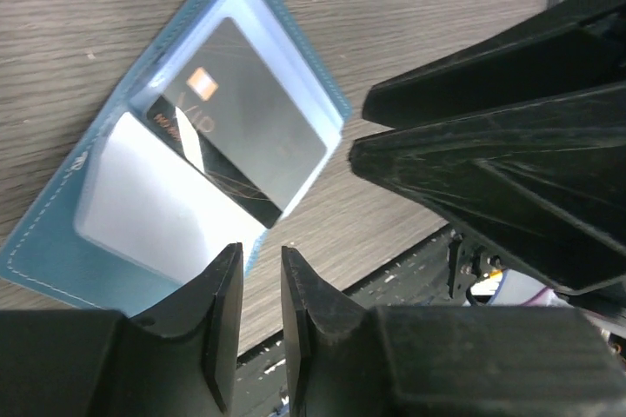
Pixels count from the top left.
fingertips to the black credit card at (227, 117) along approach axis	0.05 m.
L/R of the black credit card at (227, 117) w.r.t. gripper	Left.
